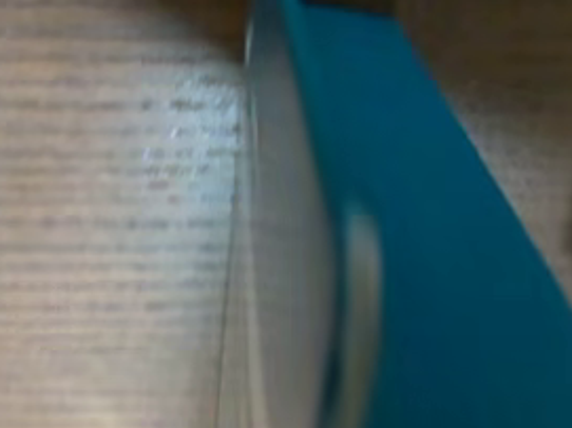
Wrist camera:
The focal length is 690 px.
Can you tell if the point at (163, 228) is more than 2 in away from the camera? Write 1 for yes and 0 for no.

1

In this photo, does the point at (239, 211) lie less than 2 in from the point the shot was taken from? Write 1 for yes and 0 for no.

0

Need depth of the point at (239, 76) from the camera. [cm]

It's 9.9 cm away.

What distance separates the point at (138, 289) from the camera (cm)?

I'd say 12.0 cm.

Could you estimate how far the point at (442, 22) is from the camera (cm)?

Roughly 9.4 cm from the viewpoint.

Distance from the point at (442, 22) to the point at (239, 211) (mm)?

It's about 41 mm.

